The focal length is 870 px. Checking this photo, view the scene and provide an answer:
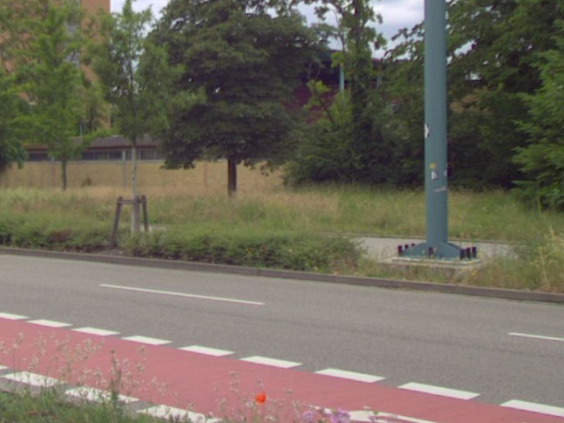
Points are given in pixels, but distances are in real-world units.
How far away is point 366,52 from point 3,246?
19.2 metres

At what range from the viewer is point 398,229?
2203cm

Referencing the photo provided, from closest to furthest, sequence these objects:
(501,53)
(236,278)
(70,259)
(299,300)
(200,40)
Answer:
(299,300) < (236,278) < (70,259) < (200,40) < (501,53)

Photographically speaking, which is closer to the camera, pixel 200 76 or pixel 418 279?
pixel 418 279

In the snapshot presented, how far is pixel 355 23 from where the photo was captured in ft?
112

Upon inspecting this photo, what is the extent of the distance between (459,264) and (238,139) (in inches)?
657

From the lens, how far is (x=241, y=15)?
31160 mm

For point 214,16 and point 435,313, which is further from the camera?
point 214,16

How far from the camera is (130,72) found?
56.7ft

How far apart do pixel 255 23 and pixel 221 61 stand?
2318mm

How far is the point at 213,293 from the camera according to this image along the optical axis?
12820mm

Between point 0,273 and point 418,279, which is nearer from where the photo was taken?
point 418,279

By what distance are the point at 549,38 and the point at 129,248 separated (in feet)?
59.5

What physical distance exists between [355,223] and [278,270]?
8.25 metres

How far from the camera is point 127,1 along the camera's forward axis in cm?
1783

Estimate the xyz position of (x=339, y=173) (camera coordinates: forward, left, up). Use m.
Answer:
(36.52, -2.21, 1.51)

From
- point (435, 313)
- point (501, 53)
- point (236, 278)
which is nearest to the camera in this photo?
point (435, 313)

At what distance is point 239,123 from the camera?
96.7ft

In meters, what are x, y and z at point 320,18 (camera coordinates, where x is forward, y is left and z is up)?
(34.14, -1.40, 7.25)

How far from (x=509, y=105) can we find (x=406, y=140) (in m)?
7.34

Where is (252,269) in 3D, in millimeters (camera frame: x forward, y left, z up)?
(15285, 552, -959)

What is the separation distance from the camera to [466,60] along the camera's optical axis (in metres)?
34.0

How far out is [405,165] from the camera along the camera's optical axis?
32.7m
